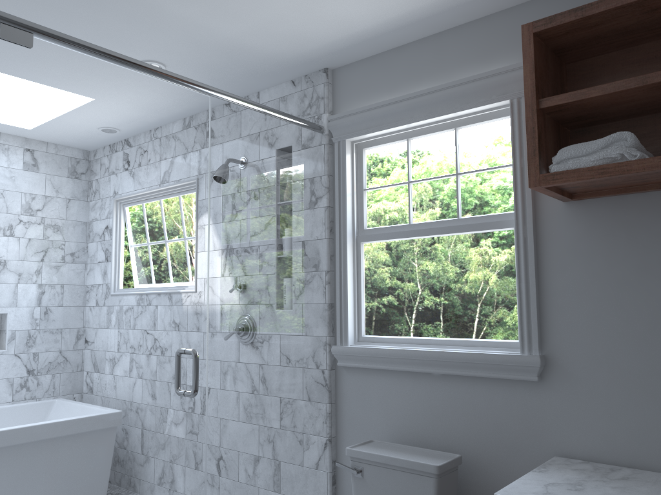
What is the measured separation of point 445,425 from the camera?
7.94ft

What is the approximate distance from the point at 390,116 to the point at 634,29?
1062 mm

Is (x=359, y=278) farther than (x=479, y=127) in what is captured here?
No

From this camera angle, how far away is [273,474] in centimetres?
485

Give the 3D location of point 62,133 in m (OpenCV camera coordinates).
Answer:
(-2.98, -1.27, 6.37)

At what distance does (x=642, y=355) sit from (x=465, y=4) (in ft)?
4.96

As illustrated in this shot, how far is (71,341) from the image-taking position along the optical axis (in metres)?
5.61

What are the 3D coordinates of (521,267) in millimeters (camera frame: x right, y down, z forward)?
(746, 77, 2239)

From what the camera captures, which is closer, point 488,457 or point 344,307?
point 488,457

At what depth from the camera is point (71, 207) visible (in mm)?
6293

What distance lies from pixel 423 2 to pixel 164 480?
4234 mm

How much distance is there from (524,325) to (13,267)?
16.8 feet

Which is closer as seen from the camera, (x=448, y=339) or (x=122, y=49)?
(x=448, y=339)

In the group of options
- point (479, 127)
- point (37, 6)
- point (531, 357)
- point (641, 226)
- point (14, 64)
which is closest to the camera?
point (641, 226)

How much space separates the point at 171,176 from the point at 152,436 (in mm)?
2802

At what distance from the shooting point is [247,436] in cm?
490

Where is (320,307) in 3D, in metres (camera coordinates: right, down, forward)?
(-0.10, 0.61, 5.83)

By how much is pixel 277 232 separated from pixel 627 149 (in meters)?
4.62

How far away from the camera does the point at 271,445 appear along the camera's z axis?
4.93 metres

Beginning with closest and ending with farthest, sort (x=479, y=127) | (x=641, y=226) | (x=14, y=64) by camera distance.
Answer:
(x=641, y=226) → (x=14, y=64) → (x=479, y=127)

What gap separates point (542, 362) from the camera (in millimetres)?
2149

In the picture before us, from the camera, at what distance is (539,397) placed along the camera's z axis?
7.15ft

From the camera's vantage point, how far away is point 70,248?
19.9 ft
